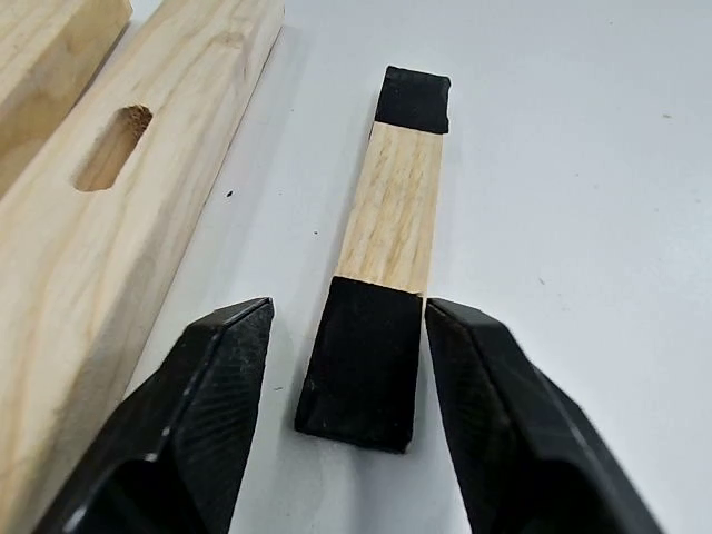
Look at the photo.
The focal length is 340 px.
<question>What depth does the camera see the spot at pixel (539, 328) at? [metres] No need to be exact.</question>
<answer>around 0.10 m</answer>
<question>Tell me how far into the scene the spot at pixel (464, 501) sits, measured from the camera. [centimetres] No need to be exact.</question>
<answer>around 8 cm</answer>
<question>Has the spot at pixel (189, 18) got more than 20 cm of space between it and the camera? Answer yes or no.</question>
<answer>no</answer>
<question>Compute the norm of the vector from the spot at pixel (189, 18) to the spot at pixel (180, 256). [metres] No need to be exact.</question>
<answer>around 0.09 m</answer>
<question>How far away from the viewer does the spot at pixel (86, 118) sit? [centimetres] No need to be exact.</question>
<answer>around 10 cm</answer>
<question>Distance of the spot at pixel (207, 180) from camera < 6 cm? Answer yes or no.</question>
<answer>no</answer>
